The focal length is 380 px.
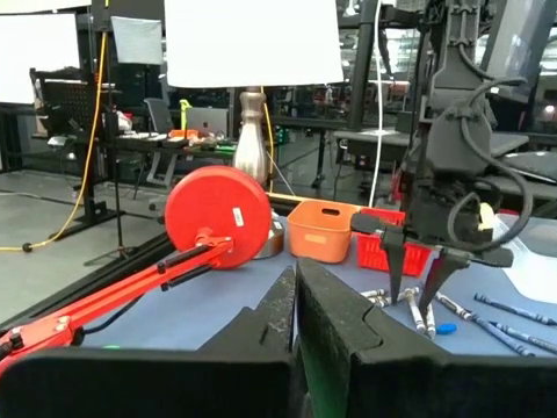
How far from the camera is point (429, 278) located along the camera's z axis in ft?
1.50

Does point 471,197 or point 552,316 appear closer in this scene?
point 471,197

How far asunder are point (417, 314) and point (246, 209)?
0.25 m

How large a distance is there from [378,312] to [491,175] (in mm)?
1073

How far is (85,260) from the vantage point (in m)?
2.26

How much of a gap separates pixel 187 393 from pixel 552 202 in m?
0.80

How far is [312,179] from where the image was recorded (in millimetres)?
3522

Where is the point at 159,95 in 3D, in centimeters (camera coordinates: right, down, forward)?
(-103.8, -98.3, 320.6)

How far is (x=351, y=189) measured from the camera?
306.8 cm

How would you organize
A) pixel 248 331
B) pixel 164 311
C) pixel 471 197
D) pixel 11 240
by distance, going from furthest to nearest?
pixel 11 240
pixel 164 311
pixel 471 197
pixel 248 331

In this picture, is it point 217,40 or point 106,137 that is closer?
point 217,40

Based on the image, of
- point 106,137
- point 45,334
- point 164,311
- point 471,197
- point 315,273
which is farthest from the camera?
point 106,137

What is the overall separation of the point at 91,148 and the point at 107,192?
1028 millimetres

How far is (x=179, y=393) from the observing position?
0.04 m

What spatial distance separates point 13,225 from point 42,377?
3309mm

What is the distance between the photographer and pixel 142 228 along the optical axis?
2.73 metres

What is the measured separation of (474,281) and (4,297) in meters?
2.14

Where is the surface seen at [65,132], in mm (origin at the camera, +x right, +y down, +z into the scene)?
(-1285, -458, 2173)

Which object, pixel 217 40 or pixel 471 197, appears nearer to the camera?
pixel 471 197

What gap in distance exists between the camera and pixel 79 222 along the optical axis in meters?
2.77

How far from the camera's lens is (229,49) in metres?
0.45

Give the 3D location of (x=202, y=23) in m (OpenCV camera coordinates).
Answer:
(-0.094, -0.227, 0.457)

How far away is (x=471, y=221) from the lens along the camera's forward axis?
393 mm
